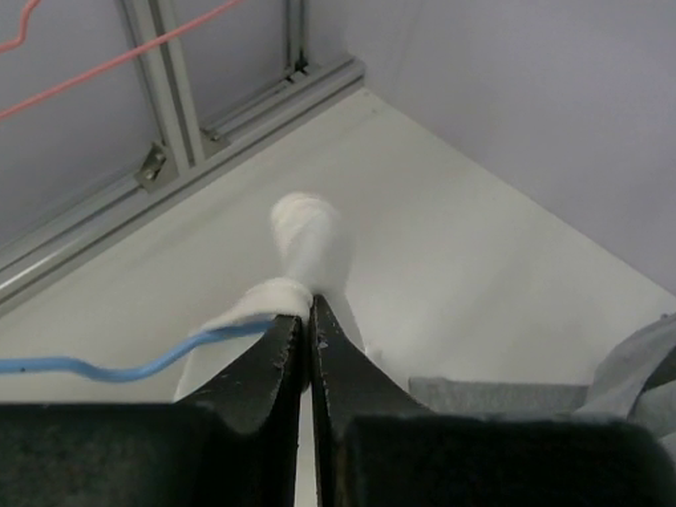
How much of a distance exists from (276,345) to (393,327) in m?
0.474

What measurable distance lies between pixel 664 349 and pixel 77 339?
51.6cm

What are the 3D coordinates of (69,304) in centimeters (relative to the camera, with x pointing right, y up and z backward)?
(-29.2, -5.6, -55.4)

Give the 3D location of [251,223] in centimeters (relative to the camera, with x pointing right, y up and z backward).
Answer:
(-10.5, 3.6, -62.9)

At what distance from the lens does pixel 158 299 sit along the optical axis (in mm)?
566

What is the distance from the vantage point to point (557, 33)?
52.2cm

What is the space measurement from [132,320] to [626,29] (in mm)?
562

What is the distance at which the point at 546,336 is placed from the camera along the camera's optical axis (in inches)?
22.70

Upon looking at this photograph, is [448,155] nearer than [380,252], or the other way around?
[380,252]

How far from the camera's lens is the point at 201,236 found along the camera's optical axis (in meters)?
0.615

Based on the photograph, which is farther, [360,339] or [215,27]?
[215,27]

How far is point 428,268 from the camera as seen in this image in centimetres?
61.3

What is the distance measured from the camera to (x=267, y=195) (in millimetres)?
654

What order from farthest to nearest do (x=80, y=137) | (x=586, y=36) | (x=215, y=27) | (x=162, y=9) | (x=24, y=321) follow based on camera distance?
1. (x=215, y=27)
2. (x=80, y=137)
3. (x=24, y=321)
4. (x=586, y=36)
5. (x=162, y=9)

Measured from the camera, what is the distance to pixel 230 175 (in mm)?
668

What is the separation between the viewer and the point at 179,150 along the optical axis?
0.582 m

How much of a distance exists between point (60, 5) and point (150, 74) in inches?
5.31

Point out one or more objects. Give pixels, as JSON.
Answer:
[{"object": "blue hanger wire", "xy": [93, 372]}]
